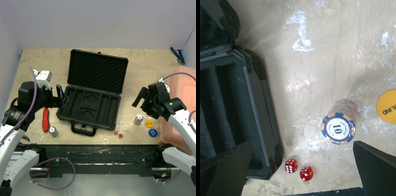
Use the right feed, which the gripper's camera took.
Q: Sideways, where's the yellow disc at (395, 106) compared to the fingertips? Roughly is fine. Reply in plain English.
A: It's 13 cm to the right.
Q: how far forward along the gripper's pointing direction is the yellow disc at (395, 106) relative to the finger tips
Roughly is fine. Reply in plain English.
A: 8 cm more.
